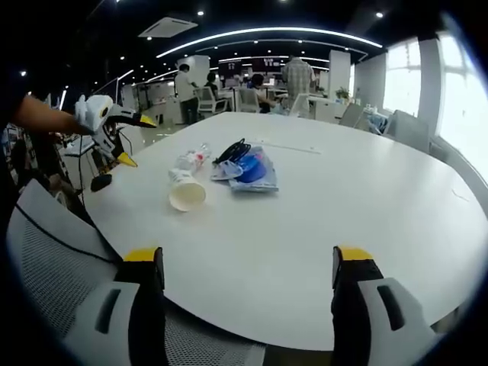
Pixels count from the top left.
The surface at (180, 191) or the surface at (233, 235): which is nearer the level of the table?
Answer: surface at (233, 235)
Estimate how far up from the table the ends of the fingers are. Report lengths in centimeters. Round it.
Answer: 11
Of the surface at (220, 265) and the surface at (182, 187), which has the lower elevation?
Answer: surface at (220, 265)
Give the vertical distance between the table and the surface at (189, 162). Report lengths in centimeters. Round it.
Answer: 3
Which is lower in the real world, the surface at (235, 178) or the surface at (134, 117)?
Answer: surface at (235, 178)
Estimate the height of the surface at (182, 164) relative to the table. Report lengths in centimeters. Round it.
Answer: 3
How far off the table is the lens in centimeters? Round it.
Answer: 23
